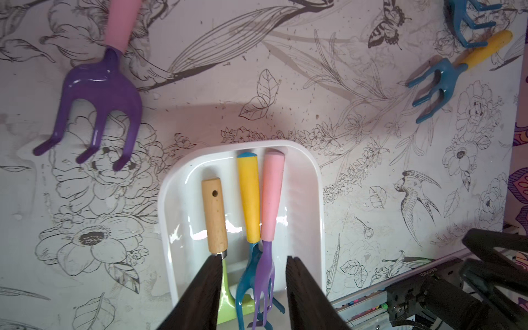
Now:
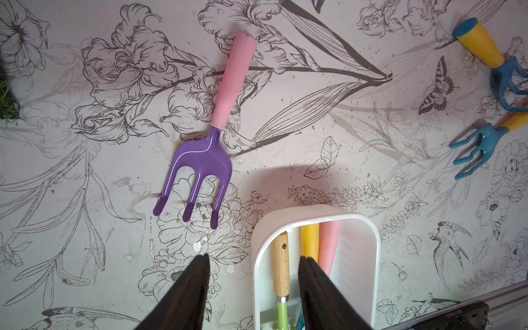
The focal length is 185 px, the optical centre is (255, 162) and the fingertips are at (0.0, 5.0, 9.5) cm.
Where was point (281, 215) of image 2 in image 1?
[203, 150]
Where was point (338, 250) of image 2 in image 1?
[288, 202]
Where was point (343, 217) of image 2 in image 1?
[272, 143]
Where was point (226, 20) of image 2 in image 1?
out of view
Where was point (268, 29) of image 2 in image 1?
out of view
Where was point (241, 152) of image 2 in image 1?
[156, 86]
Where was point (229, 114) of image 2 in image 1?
[131, 36]
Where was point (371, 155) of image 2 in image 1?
[318, 93]
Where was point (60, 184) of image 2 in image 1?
out of view
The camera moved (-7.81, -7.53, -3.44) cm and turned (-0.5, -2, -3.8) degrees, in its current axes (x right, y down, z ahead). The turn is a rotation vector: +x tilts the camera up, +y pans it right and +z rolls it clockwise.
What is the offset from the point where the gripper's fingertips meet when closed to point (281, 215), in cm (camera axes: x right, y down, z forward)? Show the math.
In image 1: (203, 150)
Lens distortion: small
Corrected for the turn = (203, 150) rotated by (0.5, 2, 3.8) degrees = (211, 145)
Parallax in x = 211 - 281 = -70 px
Pixels from centre = 211 - 255 = -44 px
Depth = (focal length * move right - pixels from centre * move ahead) / parallax = (185 * (-7.81) - (-44) * (-3.44)) / (-70) = (-1444.85 - 151.36) / (-70) = -1596.21 / (-70) = 22.8 cm
Right of the camera: about 3.2 cm
Down from the camera: about 6.1 cm
Offset = (right, down, depth) - fingertips = (3.2, 6.1, 22.8) - (0.0, 5.0, 9.5) = (3.2, 1.1, 13.3) cm
Between the fingers? no
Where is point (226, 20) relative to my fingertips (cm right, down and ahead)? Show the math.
In image 1: out of view, so can't triangulate
Estimated depth: about 21.2 cm
Right of the camera: about -3.3 cm
Down from the camera: about -15.2 cm
Offset = (right, down, depth) - fingertips = (-3.3, -15.2, 21.2) - (0.0, 5.0, 9.5) = (-3.3, -20.2, 11.7) cm
Between the fingers? no
